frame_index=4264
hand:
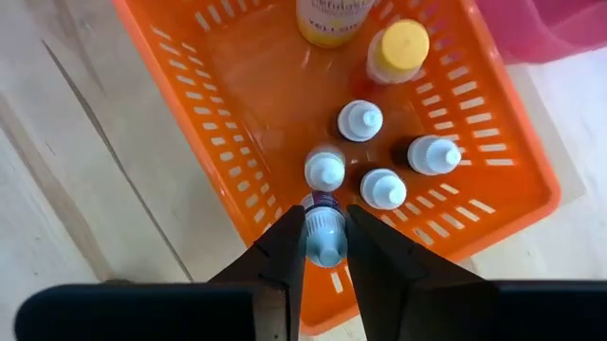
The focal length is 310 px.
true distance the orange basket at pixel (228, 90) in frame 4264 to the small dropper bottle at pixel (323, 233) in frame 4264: 10 cm
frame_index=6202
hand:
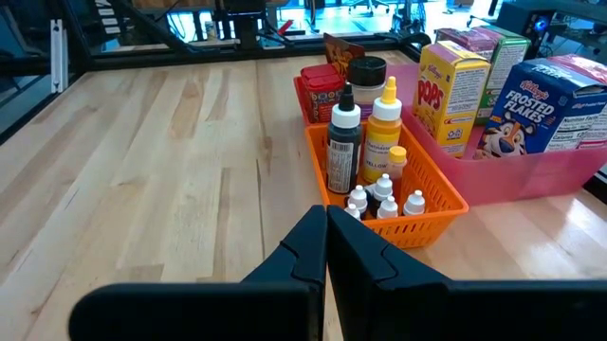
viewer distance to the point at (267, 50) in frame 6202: 70 cm
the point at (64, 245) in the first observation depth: 17 cm
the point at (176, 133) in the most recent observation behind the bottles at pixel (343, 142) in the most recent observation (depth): 15 cm
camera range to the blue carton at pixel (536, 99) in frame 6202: 29 cm
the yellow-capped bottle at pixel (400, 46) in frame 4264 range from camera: 10 cm
